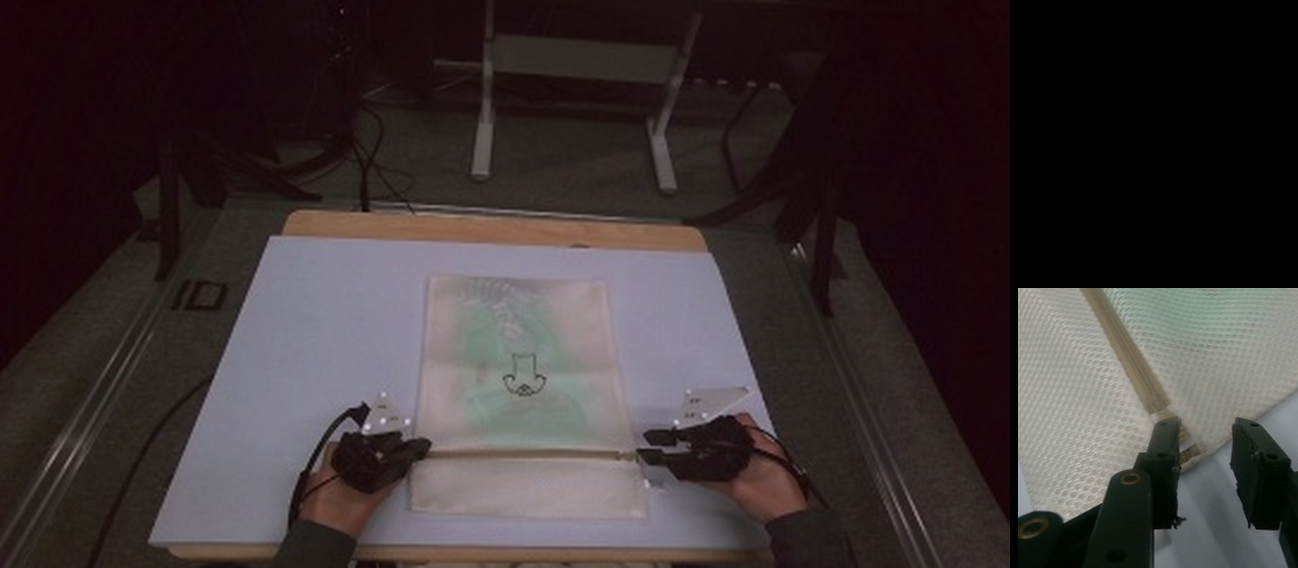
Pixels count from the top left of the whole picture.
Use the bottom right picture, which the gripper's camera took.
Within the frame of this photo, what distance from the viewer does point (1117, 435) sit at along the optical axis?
0.131 m

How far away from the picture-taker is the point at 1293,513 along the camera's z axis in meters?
0.066

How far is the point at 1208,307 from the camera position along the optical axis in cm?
17.1

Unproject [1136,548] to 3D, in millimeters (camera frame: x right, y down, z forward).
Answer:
(-4, 24, 50)

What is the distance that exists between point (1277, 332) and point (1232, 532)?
12.6cm

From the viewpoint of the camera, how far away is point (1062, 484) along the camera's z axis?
0.404 feet

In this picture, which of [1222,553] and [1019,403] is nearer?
[1222,553]

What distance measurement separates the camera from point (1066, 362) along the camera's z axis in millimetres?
167

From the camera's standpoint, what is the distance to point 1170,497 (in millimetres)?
78

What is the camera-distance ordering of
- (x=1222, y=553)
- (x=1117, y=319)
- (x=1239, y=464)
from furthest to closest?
(x=1117, y=319)
(x=1222, y=553)
(x=1239, y=464)

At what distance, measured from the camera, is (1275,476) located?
0.072 meters

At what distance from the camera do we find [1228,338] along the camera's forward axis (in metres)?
0.158

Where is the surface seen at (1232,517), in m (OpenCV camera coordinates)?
(0.040, 0.048, 0.132)

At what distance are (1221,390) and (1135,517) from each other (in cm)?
10.5

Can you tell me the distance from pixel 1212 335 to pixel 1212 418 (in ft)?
0.200

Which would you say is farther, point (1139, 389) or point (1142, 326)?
point (1142, 326)

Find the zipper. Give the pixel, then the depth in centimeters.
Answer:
[1126,353], 15.9 centimeters

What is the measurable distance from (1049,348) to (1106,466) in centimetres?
9.9
